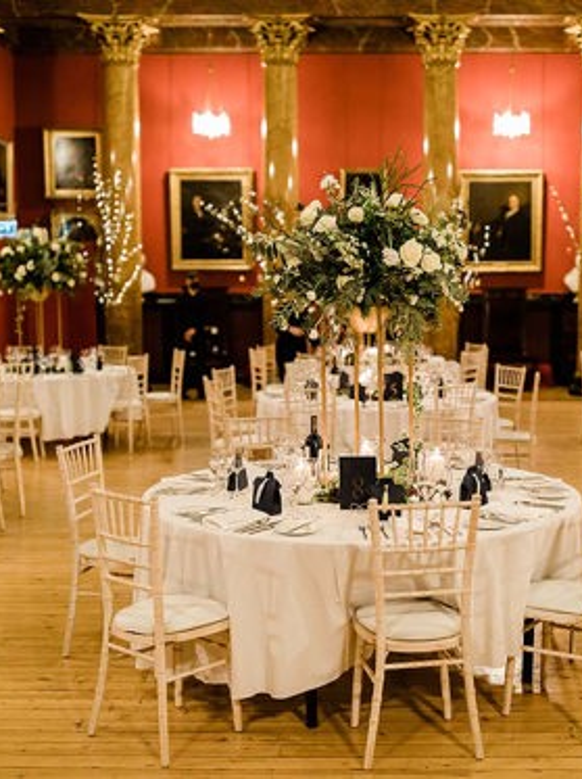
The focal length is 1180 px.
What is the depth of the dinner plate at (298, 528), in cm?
500.8
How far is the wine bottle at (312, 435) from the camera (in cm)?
634.4
